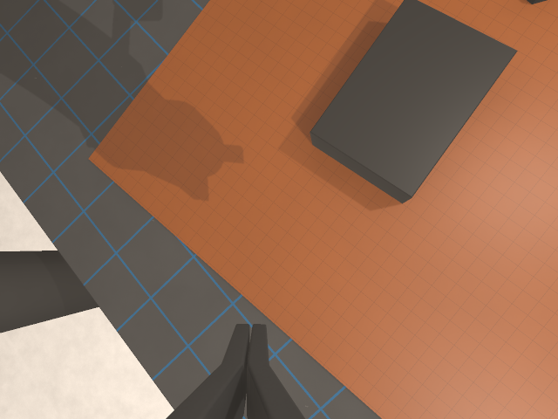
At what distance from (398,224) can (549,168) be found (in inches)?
4.83

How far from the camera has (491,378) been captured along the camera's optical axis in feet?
0.81

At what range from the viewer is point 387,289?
0.26 metres

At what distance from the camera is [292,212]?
0.28 meters

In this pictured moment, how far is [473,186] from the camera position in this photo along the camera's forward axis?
26.2 cm

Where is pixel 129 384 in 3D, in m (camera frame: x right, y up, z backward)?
(-0.547, -0.639, -1.189)

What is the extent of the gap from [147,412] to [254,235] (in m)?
1.21

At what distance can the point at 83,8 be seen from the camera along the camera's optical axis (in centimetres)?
34.8

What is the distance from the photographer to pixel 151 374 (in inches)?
11.51

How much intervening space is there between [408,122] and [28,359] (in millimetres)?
1621

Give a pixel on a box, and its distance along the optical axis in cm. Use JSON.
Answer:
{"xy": [410, 98], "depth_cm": 24.3}

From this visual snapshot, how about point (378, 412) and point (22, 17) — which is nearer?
point (378, 412)

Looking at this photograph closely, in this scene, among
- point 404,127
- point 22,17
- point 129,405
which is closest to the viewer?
point 404,127

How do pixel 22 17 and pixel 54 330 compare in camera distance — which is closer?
pixel 22 17

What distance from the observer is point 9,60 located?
1.171ft

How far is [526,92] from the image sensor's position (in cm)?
26.3

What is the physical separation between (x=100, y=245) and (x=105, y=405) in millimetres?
1208

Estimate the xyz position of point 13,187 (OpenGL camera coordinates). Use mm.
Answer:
(-276, 23, -338)
